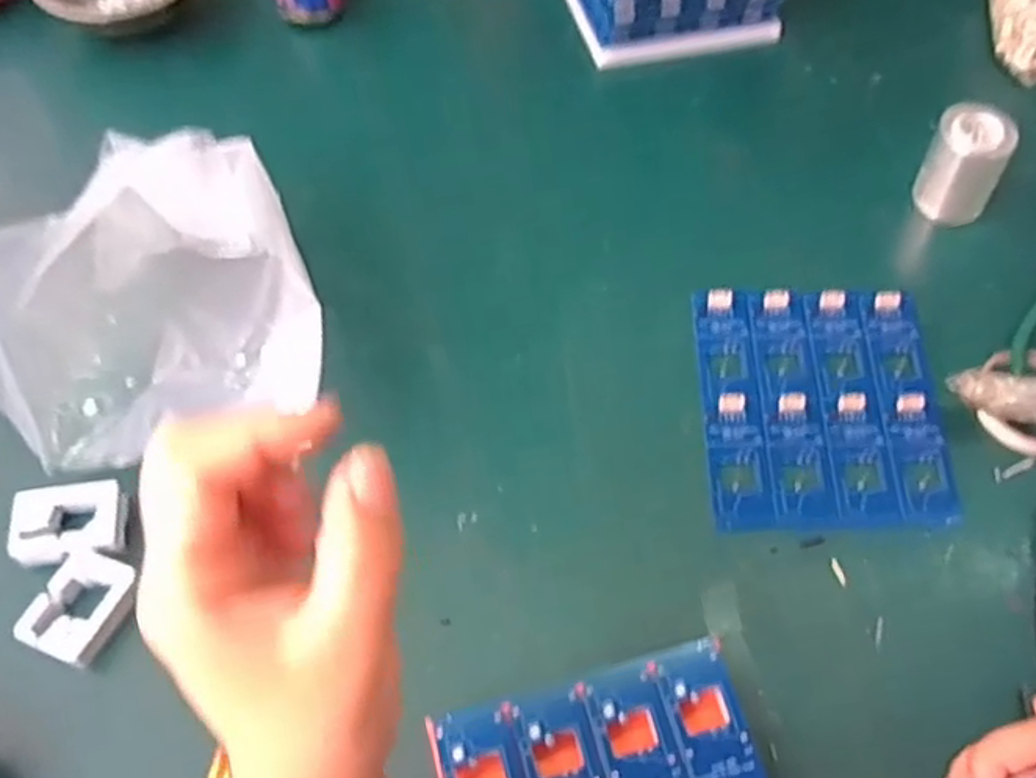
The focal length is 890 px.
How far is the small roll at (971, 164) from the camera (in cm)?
70.1
